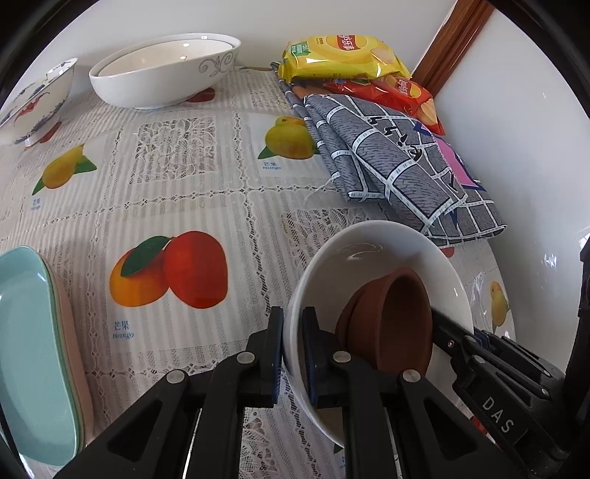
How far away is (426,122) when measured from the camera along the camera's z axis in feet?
0.850

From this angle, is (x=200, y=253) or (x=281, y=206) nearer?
(x=200, y=253)

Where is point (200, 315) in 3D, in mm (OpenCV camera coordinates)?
(-55, 36, 128)

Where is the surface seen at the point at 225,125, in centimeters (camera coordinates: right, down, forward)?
(-6.7, -13.2, 19.5)

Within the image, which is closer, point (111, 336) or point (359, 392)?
point (359, 392)

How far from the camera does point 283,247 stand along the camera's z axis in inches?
6.32

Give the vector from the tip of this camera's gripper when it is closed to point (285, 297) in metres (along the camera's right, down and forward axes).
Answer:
(-0.003, -0.008, 0.016)

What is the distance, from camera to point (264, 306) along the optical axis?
14.1 cm

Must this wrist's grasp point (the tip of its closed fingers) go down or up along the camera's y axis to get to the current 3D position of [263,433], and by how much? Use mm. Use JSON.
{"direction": "down", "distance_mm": 73}

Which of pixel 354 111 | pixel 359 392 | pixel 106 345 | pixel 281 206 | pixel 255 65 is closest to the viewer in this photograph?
pixel 359 392

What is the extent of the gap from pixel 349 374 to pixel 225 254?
0.110 m

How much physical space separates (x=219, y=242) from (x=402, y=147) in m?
0.216

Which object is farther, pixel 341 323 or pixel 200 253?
pixel 200 253

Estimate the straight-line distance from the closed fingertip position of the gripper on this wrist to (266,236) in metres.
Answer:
0.060

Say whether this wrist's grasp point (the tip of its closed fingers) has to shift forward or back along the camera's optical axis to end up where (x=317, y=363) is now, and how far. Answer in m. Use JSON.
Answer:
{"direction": "back", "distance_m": 0.057}

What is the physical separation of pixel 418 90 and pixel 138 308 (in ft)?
1.514

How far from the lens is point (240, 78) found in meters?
0.257

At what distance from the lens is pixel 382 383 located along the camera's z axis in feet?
0.222

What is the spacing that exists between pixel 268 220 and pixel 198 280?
0.067 m

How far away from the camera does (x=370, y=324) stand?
87mm

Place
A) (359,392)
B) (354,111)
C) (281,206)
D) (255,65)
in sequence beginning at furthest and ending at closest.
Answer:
(255,65), (354,111), (281,206), (359,392)

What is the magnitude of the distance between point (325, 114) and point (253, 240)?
138mm

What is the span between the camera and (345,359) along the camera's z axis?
0.249ft

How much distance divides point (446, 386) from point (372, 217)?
151 millimetres

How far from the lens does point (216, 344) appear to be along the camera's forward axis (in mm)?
123

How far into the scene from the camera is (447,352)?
109mm

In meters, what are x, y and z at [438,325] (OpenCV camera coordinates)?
(0.094, 0.044, 0.119)
